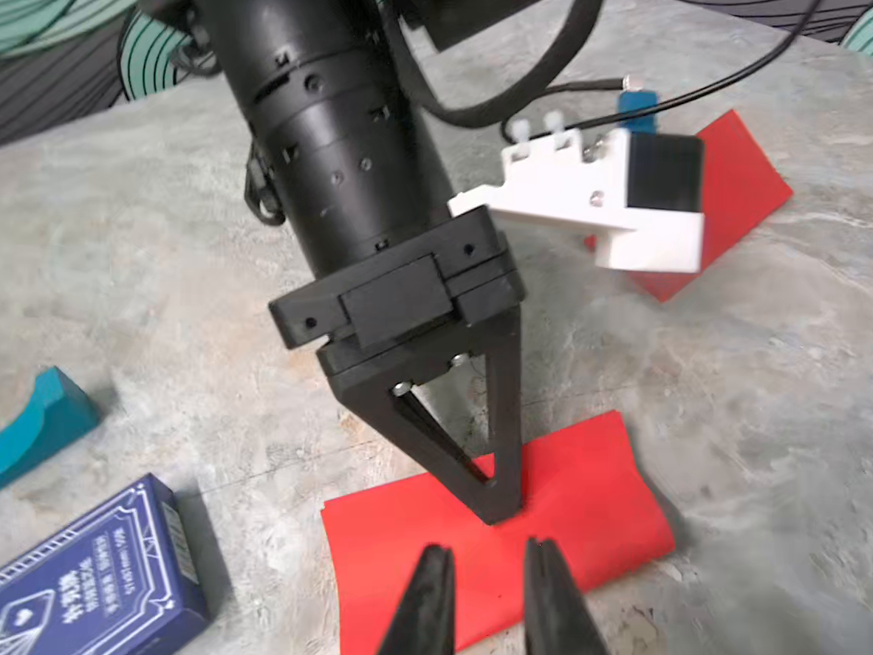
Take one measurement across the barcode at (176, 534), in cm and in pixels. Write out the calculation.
Real span ~ 3.1 cm
Edge pixels: (168, 504), (190, 580)
Span in pixels = sqrt((190 - 168)**2 + (580 - 504)**2) = 79 px
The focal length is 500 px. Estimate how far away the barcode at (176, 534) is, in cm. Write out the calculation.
Distance from the camera = focal length * real span / span in pixels = 500 * 3.1 / 79 = 19.6 cm
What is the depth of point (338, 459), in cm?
21.9
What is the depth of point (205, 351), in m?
0.272
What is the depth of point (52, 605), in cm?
17.1
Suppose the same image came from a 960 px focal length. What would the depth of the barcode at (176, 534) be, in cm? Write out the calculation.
Distance from the camera = focal length * real span / span in pixels = 960 * 3.1 / 79 = 37.7 cm
